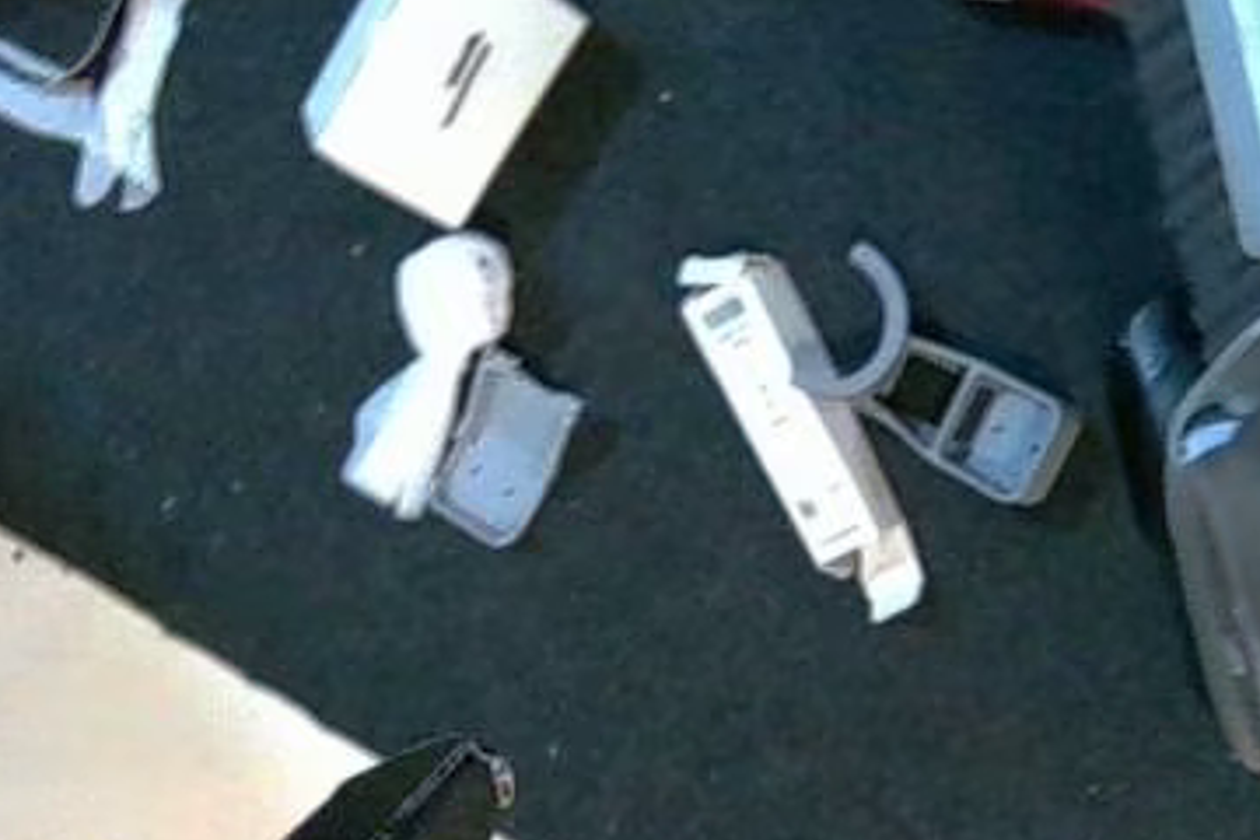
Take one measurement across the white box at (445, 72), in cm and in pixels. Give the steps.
Physical size ≈ 7.9 cm
Edge pixels: (352, 14), (527, 123)
Apparent size = √((527 − 352)² + (123 − 14)²) = 206 px
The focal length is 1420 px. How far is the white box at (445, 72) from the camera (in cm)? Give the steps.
Distance = focal length × physical size / apparent size = 1420 × 7.9 / 206 = 54.5 cm
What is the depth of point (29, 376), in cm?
67.0
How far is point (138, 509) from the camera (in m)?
0.68
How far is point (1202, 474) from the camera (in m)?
0.26
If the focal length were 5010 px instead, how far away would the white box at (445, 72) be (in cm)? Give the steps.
Distance = focal length × physical size / apparent size = 5010 × 7.9 / 206 = 192.1 cm
